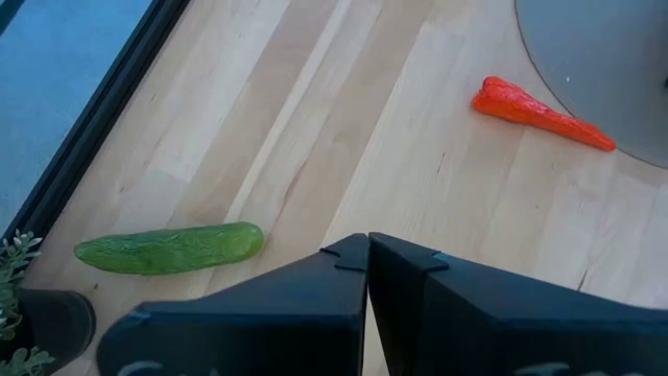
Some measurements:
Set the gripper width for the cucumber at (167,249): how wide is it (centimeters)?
about 3.9 cm
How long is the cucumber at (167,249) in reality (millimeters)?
about 160 mm
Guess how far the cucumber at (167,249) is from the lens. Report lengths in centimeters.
about 28.4 cm
